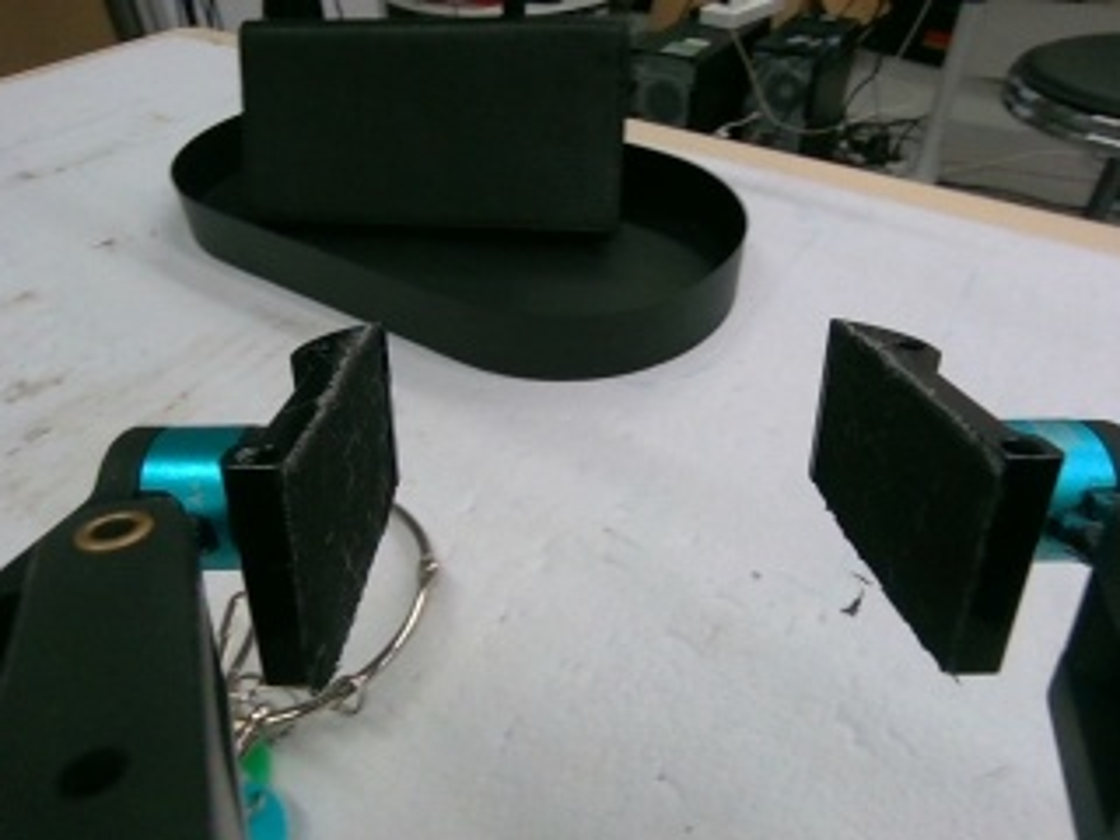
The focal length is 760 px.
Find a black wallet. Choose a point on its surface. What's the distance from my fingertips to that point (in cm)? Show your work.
Where the fingertips would meet: pixel (605, 463), depth ≈ 11.2 cm
Black wallet: pixel (428, 124), depth ≈ 35.3 cm
Ahead = object depth - fingertip depth = 35.3 - 11.2 = 24.1 cm
Right of the fingertips ≈ -6.3 cm
Down from the fingertips ≈ -14.3 cm
Distance = √(ahead² + right² + down²) = √(24.1² + (-6.3)² + (-14.3)²) = 28.7 cm
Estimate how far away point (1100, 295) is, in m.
0.32
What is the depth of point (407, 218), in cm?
36.4
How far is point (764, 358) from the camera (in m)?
0.29
